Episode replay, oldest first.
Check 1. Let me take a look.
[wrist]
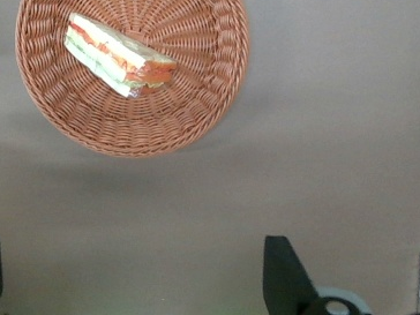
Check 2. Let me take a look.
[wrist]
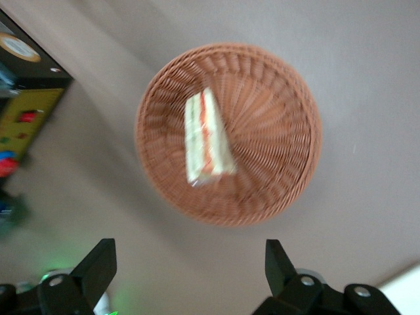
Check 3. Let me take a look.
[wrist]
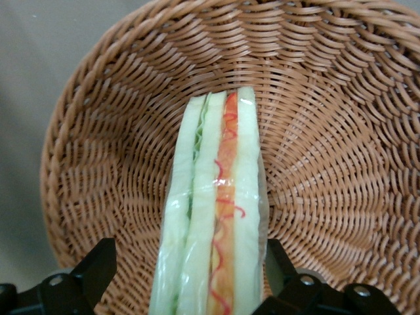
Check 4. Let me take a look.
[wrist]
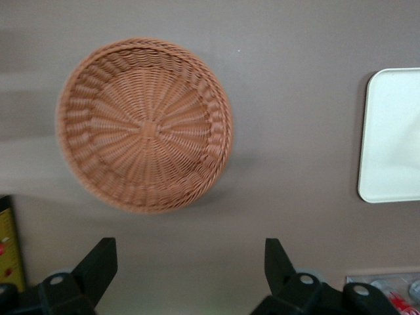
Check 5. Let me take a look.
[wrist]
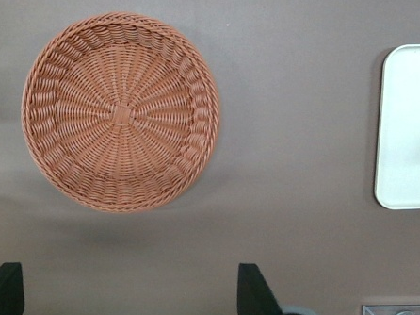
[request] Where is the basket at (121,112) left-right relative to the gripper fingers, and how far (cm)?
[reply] left: 5 cm
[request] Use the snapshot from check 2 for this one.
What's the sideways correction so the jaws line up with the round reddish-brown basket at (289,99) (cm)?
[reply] right: 13 cm
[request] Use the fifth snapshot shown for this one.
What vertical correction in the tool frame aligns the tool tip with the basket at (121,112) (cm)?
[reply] up: 4 cm
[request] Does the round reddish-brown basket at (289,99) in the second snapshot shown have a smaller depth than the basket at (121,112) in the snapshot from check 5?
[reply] yes
